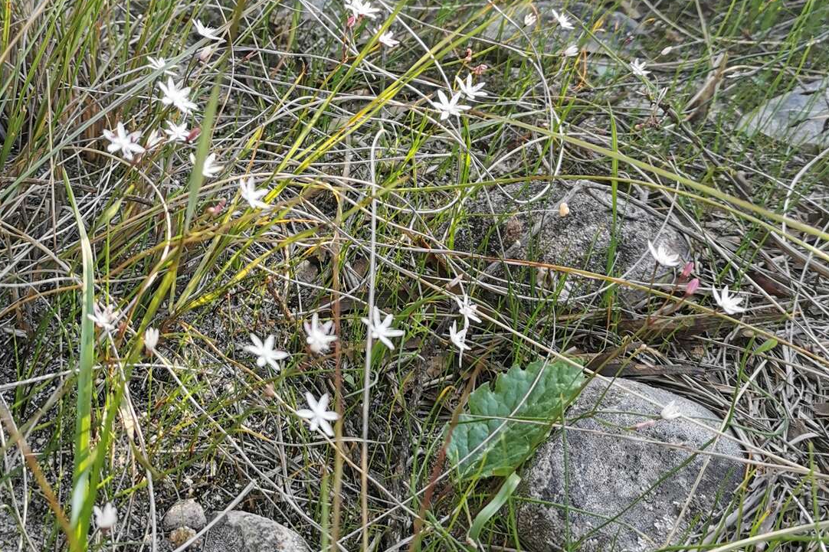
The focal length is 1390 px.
How much jaw opening does the gray rock at pixel (627, 473) require?
(A) 2.9 cm
(B) 12.0 cm
(C) 5.9 cm
(D) 24.4 cm
(B) 12.0 cm
I'm wondering how far the green oval leaf at pixel (511, 419) is from the gray rock at pixel (627, 473).
(A) 3.5 cm
(B) 1.7 cm
(C) 7.2 cm
(C) 7.2 cm
How much length does the green oval leaf at pixel (511, 419) have?
(A) 4.8 cm
(B) 8.5 cm
(B) 8.5 cm
